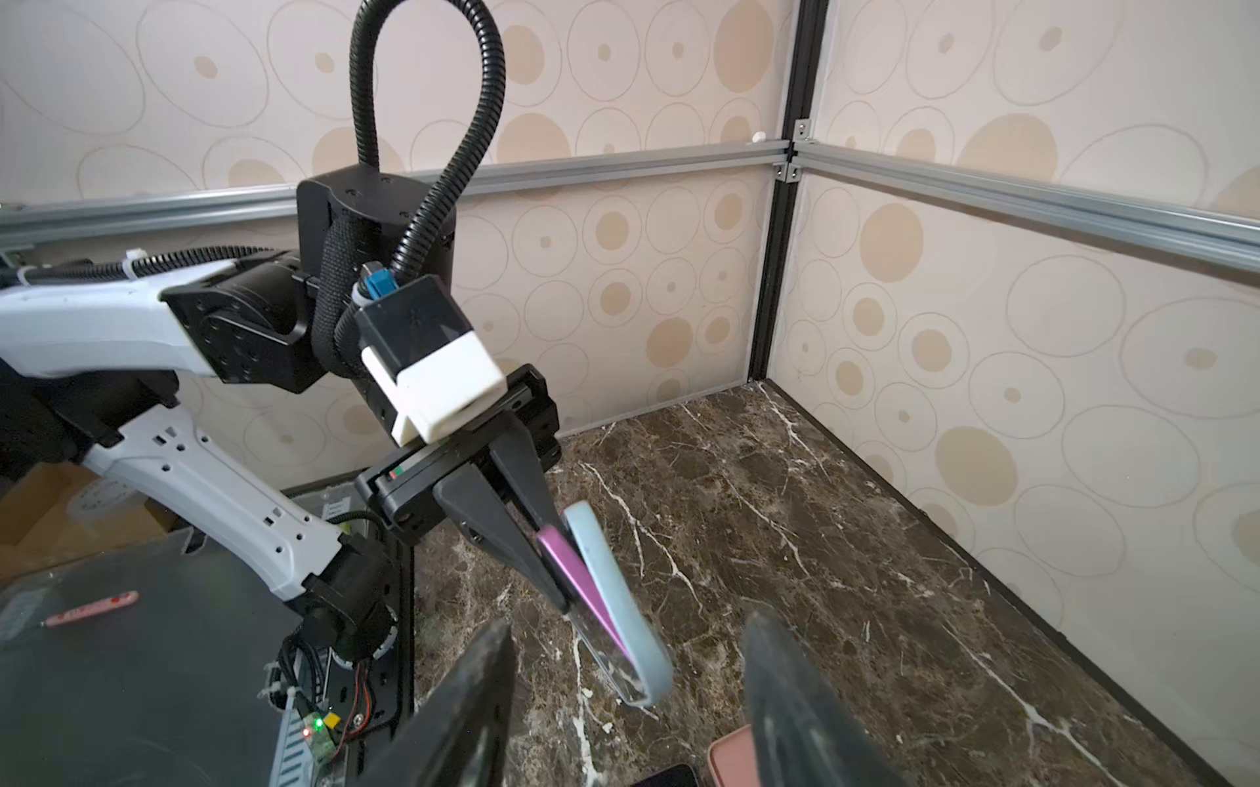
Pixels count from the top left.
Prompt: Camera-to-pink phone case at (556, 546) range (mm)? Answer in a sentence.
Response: Relative to the camera, the pink phone case at (556, 546) sits at a depth of 173 mm.

